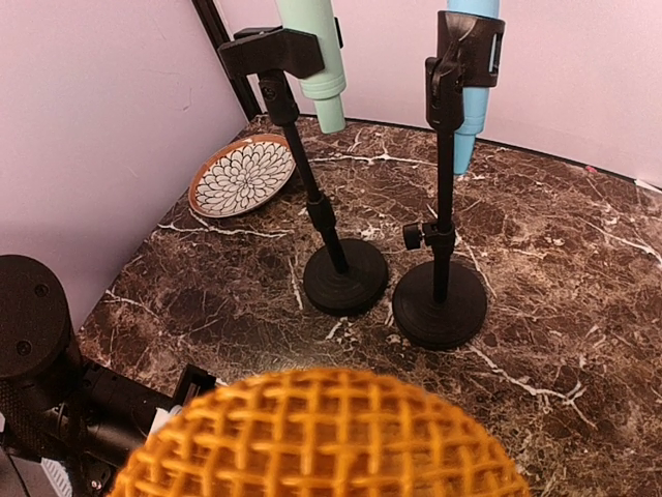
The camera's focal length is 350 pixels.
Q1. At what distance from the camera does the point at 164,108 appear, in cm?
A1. Around 62.6cm.

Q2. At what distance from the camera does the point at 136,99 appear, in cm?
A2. Around 56.5cm.

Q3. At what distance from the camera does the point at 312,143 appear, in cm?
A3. Around 64.9cm.

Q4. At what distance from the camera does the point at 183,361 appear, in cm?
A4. Around 43.9cm.

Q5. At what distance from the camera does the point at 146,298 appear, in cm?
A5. Around 52.7cm.

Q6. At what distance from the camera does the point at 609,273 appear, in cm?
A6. Around 34.9cm.

